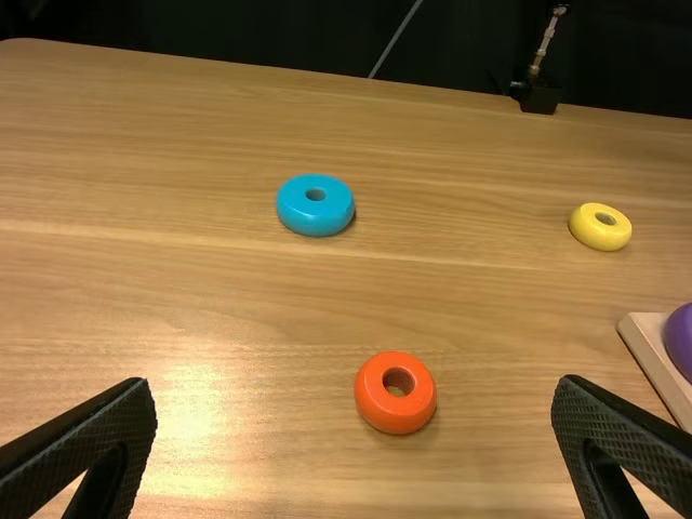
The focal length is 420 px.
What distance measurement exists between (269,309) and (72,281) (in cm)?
12.5

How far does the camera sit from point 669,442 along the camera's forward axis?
0.061m

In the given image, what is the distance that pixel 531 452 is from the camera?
21.8 centimetres

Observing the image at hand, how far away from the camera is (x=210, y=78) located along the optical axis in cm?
51.0

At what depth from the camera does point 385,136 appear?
455 millimetres

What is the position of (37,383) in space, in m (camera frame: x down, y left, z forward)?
(0.064, 0.159, 0.213)

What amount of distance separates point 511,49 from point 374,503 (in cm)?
66.3

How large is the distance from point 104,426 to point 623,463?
80 mm

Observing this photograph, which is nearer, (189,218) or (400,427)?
(400,427)

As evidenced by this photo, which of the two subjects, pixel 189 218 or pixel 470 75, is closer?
pixel 189 218

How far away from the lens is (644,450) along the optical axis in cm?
6.1

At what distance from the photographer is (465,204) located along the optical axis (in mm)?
379

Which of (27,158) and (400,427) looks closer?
(400,427)

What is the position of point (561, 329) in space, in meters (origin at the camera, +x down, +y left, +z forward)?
(0.049, -0.143, 0.284)

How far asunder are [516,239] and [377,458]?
0.730 ft

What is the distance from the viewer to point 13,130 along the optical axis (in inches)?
14.83

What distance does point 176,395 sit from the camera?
21.8 centimetres
